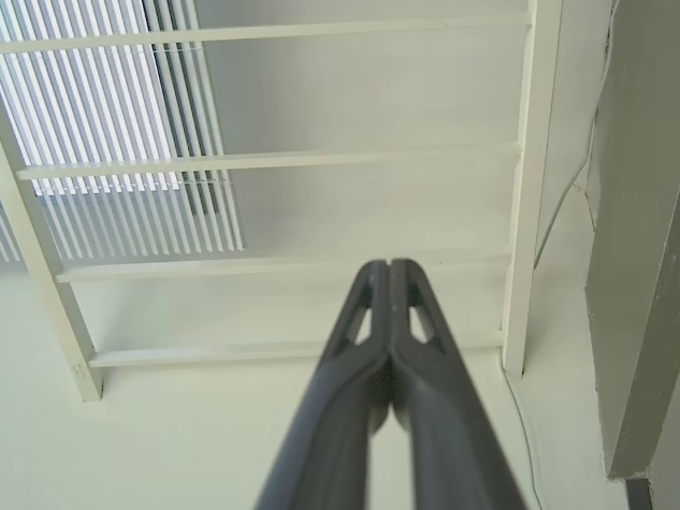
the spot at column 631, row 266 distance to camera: 83.2 cm
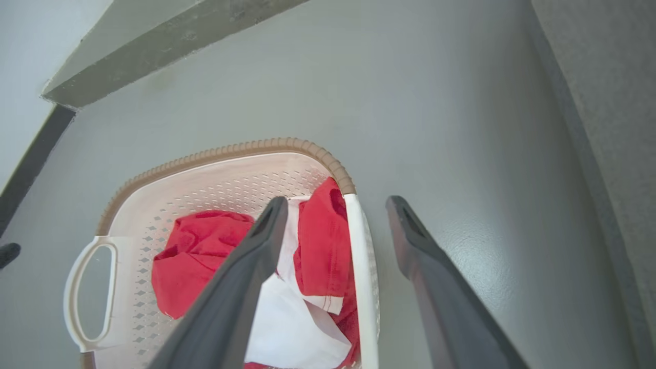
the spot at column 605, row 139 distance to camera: 16.1 cm
